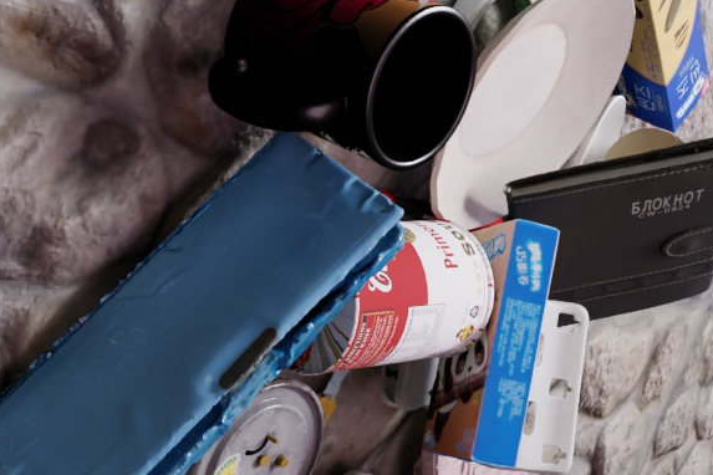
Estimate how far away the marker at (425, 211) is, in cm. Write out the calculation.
Edge pixels: (381, 193), (504, 219)
Real size across the line of sight: about 8.4 cm
Size in pixels = sqrt((504 - 381)^2 + (219 - 193)^2) = 126 px
Focal length: about 1140 px
Distance = focal length * real size / size in pixels = 1140 * 8.4 / 126 = 76.0 cm
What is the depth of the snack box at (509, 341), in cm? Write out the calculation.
Edge pixels: (513, 220), (467, 460)
Real size across the line of sight: about 15.7 cm
Size in pixels = sqrt((513 - 467)^2 + (460 - 220)^2) = 244 px
Distance = focal length * real size / size in pixels = 1140 * 15.7 / 244 = 73.4 cm
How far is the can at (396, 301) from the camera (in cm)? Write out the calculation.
Edge pixels: (437, 220), (318, 374)
Real size across the line of sight: about 11.5 cm
Size in pixels = sqrt((437 - 318)^2 + (374 - 220)^2) = 195 px
Distance = focal length * real size / size in pixels = 1140 * 11.5 / 195 = 67.2 cm
